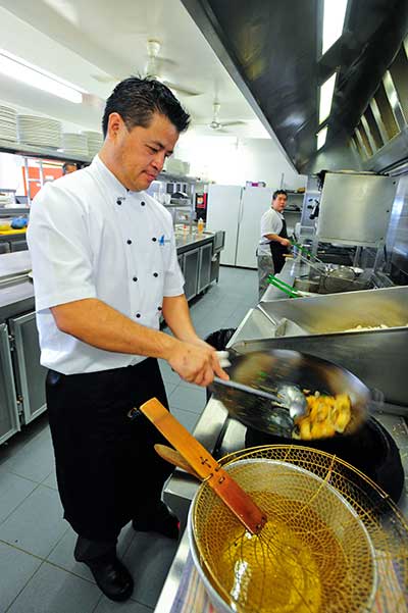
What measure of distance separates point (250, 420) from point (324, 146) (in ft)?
15.4

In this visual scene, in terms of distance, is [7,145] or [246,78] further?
[7,145]

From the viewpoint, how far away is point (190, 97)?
5.24 meters

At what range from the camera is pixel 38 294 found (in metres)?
0.85

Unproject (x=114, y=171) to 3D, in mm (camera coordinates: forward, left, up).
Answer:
(1018, 282, 425)

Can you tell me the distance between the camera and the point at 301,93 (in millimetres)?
1542

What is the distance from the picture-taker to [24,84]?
545 centimetres

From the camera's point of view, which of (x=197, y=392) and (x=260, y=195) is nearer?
(x=197, y=392)

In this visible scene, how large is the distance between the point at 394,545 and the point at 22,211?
208 inches

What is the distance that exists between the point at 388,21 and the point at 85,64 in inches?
175

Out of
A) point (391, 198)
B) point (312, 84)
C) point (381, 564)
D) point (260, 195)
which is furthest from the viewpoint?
point (260, 195)

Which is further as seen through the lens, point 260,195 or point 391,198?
point 260,195

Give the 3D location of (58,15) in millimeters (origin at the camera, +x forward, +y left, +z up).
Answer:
(2998, 1353, 2707)

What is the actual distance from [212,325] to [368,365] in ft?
9.89

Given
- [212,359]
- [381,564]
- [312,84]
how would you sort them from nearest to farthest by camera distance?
[381,564] < [212,359] < [312,84]

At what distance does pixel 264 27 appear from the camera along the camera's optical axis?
0.83m

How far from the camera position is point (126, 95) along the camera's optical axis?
35.8 inches

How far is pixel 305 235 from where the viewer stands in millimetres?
5914

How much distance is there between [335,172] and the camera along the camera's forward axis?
244 cm

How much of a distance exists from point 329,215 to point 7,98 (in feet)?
24.3

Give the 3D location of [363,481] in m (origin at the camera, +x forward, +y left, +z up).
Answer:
(0.60, -0.30, -0.33)

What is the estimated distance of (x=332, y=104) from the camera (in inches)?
89.0

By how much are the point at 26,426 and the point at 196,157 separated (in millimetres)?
8753
